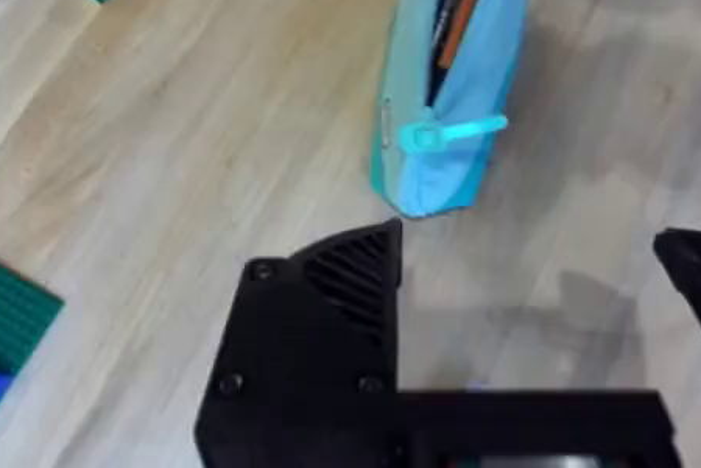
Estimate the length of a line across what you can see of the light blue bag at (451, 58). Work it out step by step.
True size: about 9.0 cm
Edges: (388, 47), (513, 70)
Size in pixels = sqrt((513 - 388)^2 + (70 - 47)^2) = 127 px
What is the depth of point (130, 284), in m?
0.402
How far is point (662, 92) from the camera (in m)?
0.418
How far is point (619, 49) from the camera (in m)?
0.430
